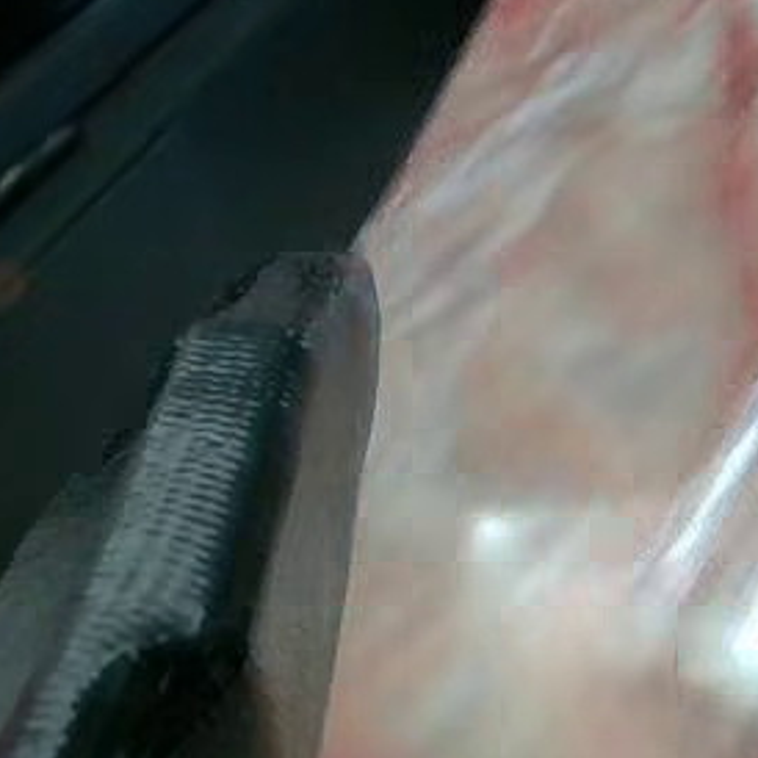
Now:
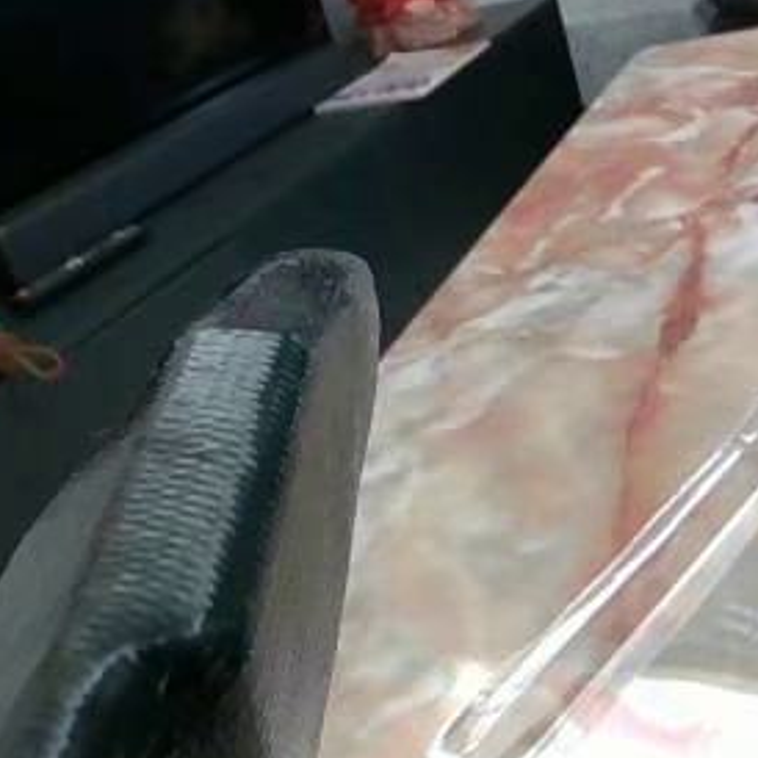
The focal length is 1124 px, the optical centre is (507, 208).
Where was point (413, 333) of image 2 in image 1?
[429, 149]
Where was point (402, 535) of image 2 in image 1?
[490, 366]
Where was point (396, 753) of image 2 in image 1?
[566, 620]
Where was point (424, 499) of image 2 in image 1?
[502, 323]
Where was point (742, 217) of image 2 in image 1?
out of view
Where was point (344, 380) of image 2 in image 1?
on the gripper
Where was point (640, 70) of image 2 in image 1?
out of view
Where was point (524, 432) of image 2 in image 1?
[598, 229]
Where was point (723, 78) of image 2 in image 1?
out of view
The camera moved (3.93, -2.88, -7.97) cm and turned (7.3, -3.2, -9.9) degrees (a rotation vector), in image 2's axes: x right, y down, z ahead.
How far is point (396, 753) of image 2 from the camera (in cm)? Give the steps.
Match in image 1: (566, 620)
Lens distortion: small
Corrected for the turn = (566, 620) rotated by (-7.3, 3.2, 9.9) degrees = (545, 802)
Shift in x = 545 − 396 = 149 px
Pixels from centre = 545 − 507 = 38 px
Depth = (focal length × move right − pixels from centre × move ahead) ÷ shift = (1124 × 3.93 − 38 × (-7.97)) ÷ 149 = (4417.32 − (-302.86)) ÷ 149 = 4720.18 ÷ 149 = 31.7 cm
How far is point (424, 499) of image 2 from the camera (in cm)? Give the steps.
Match in image 1: (502, 323)
Lens distortion: small
Corrected for the turn = (502, 323) rotated by (-7.3, 3.2, 9.9) degrees = (532, 473)
Shift in x = 532 − 424 = 108 px
Pixels from centre = 532 − 507 = 25 px
Depth = (focal length × move right − pixels from centre × move ahead) ÷ shift = (1124 × 3.93 − 25 × (-7.97)) ÷ 108 = (4417.32 − (-199.25)) ÷ 108 = 4616.57 ÷ 108 = 42.7 cm
